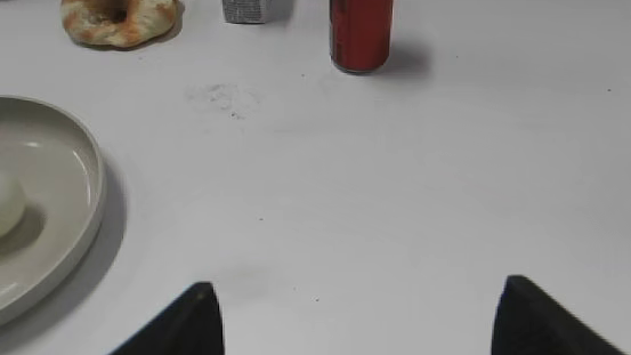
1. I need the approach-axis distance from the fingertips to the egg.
9.5 in from the fingertips.
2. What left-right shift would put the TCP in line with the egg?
It comes to 8.7 in left.
